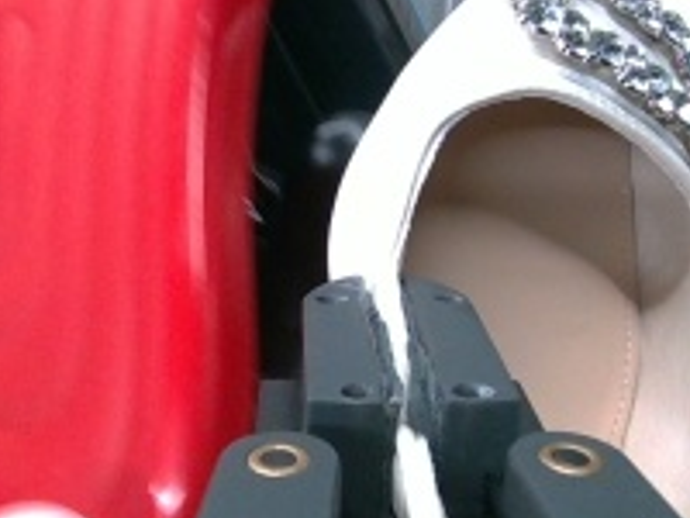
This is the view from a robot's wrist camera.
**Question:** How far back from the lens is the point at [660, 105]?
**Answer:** 5.5 inches

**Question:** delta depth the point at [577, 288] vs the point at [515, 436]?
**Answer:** 3.3 inches

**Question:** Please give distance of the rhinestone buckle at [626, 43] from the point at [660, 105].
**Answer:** 0.5 inches

